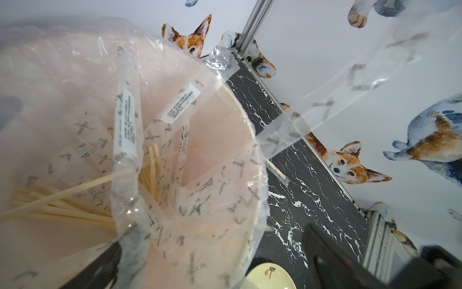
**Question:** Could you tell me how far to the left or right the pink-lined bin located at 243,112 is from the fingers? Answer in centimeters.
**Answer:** 1.6 centimeters right.

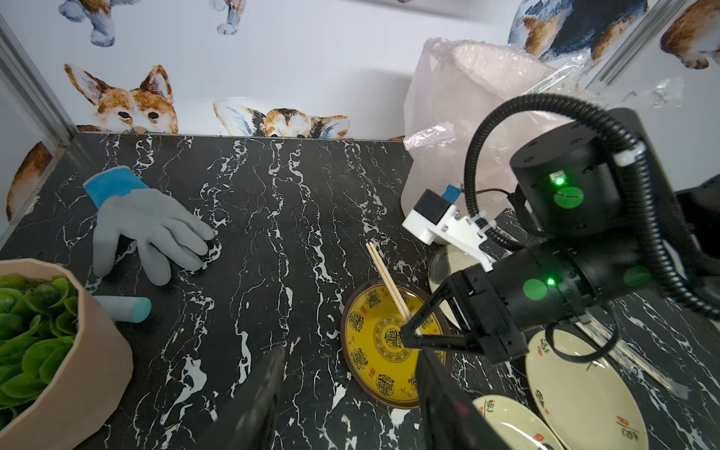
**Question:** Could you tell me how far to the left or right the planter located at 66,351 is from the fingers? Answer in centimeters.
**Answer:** 21.0 centimeters left.

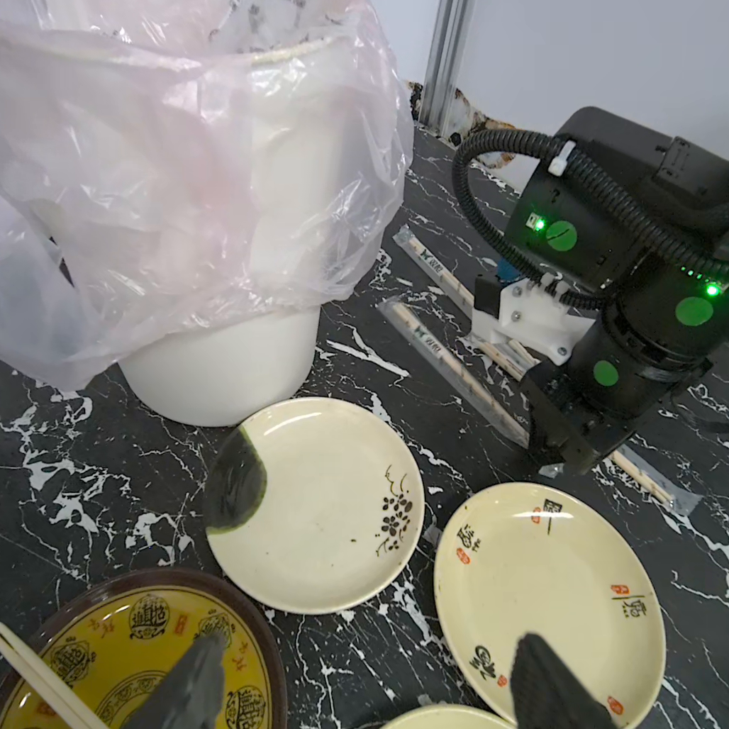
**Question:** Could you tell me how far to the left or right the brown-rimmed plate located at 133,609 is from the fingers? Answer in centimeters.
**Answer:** 14.1 centimeters left.

